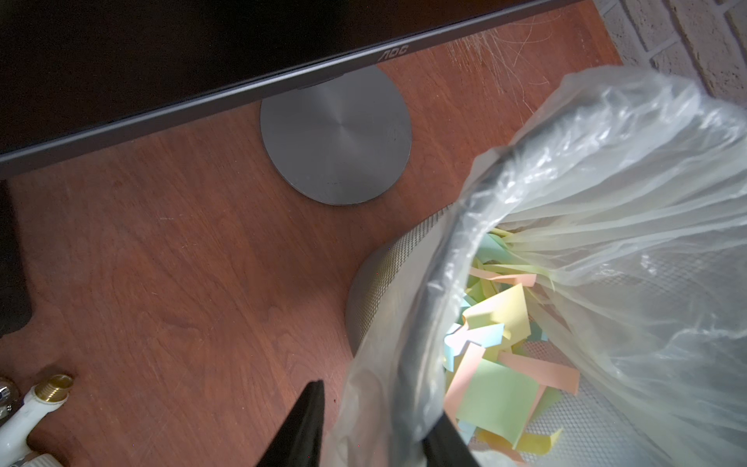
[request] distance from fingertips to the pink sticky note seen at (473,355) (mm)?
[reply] 136 millimetres
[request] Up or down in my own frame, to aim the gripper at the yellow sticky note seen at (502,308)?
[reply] Down
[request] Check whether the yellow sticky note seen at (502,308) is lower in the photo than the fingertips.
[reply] No
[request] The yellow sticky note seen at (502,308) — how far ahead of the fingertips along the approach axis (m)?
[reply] 0.097 metres
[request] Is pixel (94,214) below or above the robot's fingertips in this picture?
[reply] Above
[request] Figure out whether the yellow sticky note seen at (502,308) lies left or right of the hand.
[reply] Right
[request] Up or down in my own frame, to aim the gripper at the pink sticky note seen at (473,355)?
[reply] Down
